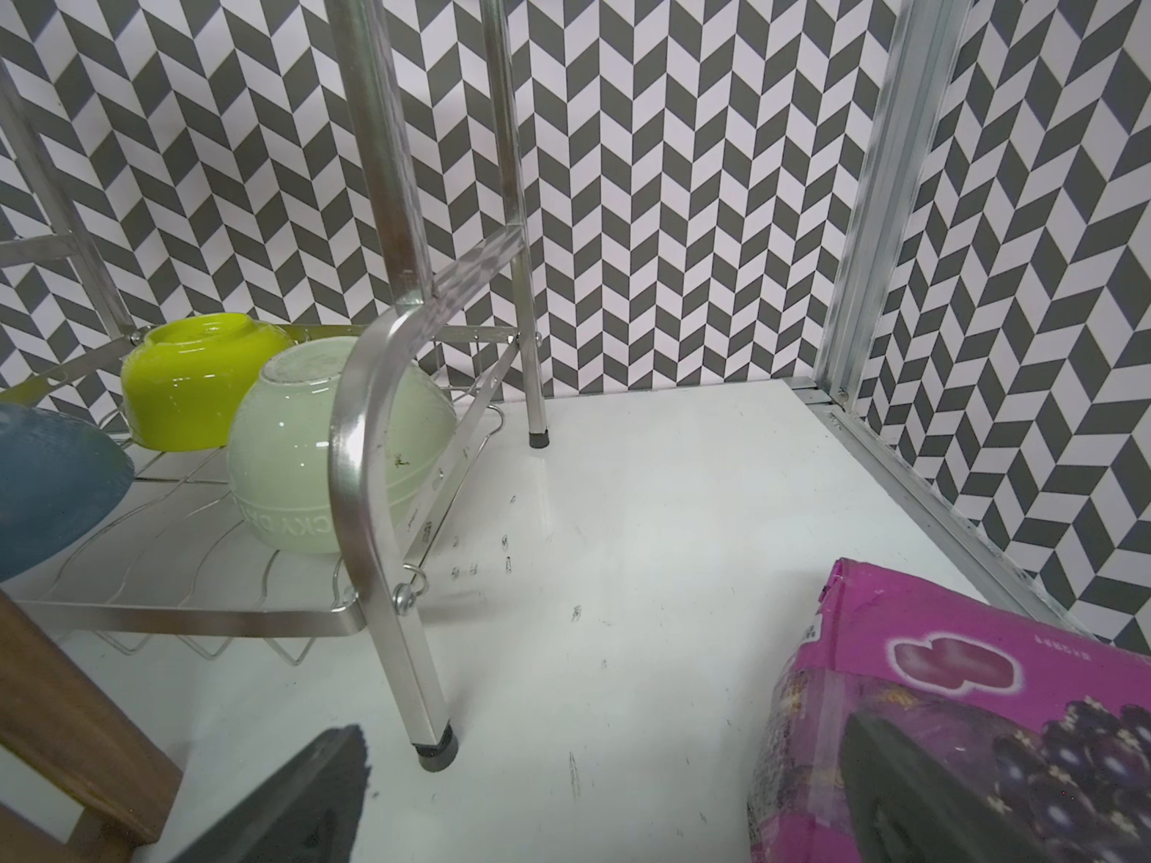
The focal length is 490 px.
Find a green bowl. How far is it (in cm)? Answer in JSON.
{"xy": [192, 368], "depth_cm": 28.2}
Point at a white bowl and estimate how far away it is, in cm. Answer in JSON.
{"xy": [285, 410], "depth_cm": 20.8}
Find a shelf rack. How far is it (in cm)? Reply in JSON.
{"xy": [383, 547], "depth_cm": 14.8}
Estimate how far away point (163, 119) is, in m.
0.350
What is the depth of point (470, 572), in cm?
28.7
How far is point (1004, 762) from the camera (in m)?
0.146
